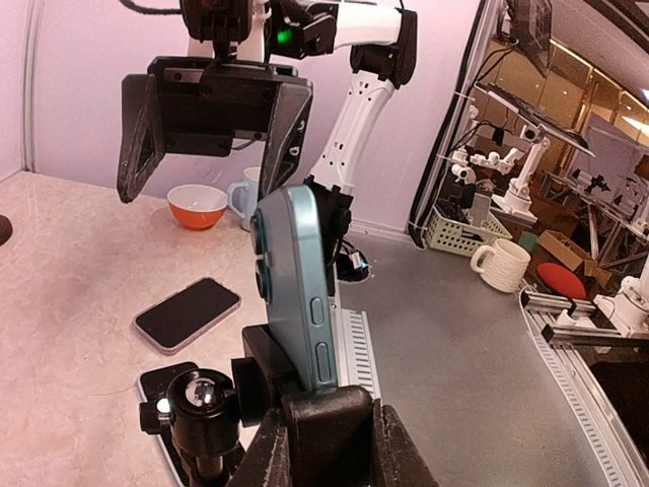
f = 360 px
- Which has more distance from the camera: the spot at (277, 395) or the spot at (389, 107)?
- The spot at (389, 107).
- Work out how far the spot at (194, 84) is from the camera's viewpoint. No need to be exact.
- ~20 centimetres.
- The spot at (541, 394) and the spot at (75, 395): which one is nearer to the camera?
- The spot at (75, 395).
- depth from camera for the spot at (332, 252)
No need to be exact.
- ~60 centimetres.
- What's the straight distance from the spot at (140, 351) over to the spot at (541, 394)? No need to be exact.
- ~57 centimetres.
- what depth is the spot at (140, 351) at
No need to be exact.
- ~37 centimetres.
